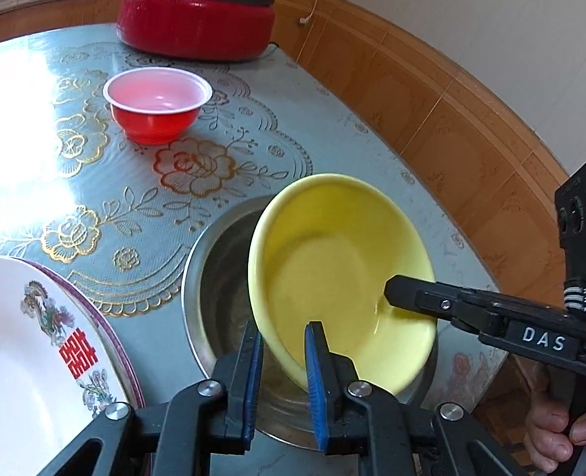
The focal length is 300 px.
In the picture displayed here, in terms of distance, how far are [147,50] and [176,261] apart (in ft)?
1.440

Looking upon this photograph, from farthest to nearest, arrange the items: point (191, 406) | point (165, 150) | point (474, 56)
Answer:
point (474, 56) → point (165, 150) → point (191, 406)

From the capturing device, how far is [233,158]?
32.6 centimetres

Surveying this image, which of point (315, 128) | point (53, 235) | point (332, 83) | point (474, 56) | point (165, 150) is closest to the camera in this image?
point (53, 235)

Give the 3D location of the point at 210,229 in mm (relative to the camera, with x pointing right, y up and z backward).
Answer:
(-51, 6, -182)

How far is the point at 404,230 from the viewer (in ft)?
0.578

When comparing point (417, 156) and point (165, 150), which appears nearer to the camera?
point (165, 150)

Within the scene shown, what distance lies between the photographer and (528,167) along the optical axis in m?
0.776

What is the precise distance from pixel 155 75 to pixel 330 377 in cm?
36.3

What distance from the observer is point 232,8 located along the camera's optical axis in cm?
40.8

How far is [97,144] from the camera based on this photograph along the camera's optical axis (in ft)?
0.868

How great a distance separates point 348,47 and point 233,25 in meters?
1.078

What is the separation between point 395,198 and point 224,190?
24.0 centimetres

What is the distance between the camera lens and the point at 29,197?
0.196m

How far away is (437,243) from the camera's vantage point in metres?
0.379

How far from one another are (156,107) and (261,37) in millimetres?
312

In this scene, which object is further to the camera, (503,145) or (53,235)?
(503,145)

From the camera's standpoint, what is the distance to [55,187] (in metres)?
0.215

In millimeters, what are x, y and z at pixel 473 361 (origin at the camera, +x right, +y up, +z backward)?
(203, -135, -274)

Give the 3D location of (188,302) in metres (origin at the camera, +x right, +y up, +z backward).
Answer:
(-0.054, -0.033, -0.148)

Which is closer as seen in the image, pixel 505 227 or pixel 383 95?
pixel 505 227

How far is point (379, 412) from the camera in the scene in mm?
69

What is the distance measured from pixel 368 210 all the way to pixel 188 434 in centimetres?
15.2
